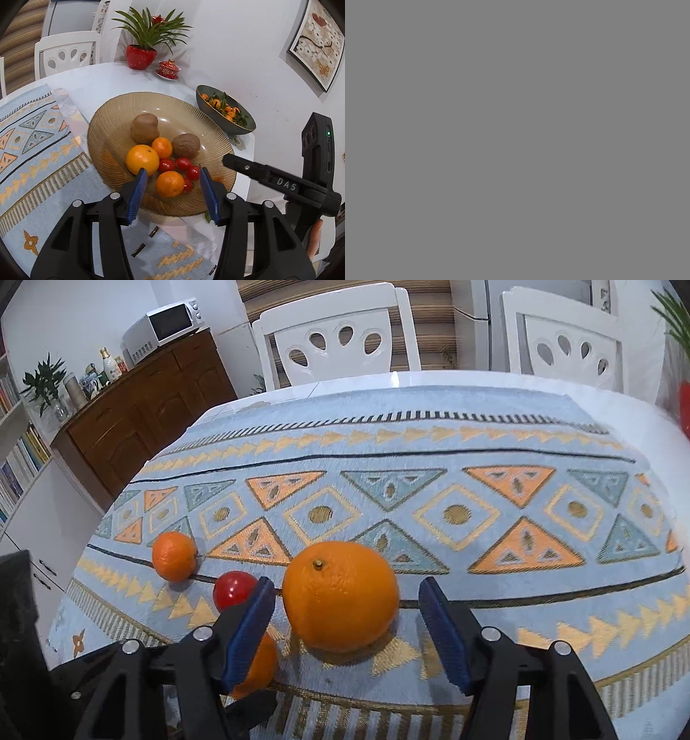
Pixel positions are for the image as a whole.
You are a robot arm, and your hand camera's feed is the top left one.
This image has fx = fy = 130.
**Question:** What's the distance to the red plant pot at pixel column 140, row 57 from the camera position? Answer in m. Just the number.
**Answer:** 0.515

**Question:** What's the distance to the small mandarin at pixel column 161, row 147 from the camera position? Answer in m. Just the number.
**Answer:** 0.245

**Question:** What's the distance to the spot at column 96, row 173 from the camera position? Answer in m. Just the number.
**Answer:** 0.180

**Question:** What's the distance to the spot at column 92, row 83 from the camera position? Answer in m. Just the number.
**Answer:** 0.366

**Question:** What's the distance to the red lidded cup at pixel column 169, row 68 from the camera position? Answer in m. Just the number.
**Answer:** 0.535

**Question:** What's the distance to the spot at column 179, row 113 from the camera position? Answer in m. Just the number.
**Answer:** 0.326

